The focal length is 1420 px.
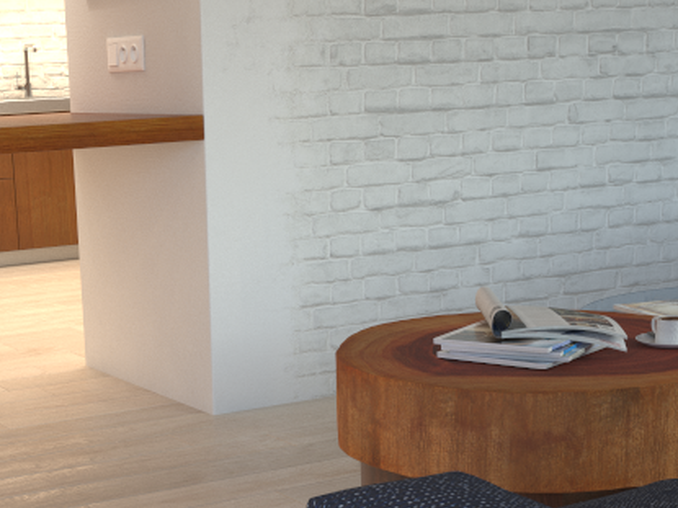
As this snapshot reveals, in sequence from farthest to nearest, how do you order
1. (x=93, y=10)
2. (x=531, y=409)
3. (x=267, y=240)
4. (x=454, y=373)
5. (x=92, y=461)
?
(x=93, y=10) → (x=267, y=240) → (x=92, y=461) → (x=454, y=373) → (x=531, y=409)

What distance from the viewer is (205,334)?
14.7 ft

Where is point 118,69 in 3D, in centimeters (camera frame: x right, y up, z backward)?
(-73, 60, -481)

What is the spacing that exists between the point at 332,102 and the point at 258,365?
2.76ft

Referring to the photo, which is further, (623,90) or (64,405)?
(623,90)

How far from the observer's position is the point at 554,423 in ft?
9.04

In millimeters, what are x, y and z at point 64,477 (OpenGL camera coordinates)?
(-741, -598, -3792)

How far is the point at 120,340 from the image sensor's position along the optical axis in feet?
16.5

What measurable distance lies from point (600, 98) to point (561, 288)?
25.6 inches

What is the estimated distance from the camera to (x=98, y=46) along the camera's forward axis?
495 cm

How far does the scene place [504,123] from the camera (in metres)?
5.01

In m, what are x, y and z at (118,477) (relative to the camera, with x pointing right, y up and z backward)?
(-0.59, -0.60, -3.79)

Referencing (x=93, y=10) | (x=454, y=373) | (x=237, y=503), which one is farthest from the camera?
(x=93, y=10)

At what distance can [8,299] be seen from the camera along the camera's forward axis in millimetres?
6949

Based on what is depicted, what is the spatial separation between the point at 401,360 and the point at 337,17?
1.80 m

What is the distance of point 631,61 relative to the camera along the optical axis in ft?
17.4

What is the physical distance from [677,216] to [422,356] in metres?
2.64

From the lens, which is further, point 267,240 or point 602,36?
point 602,36

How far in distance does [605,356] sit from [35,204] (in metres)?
5.63

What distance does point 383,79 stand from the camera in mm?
4722

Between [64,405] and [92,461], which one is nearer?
[92,461]

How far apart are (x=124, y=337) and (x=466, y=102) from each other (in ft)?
4.54

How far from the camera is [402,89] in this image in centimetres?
477
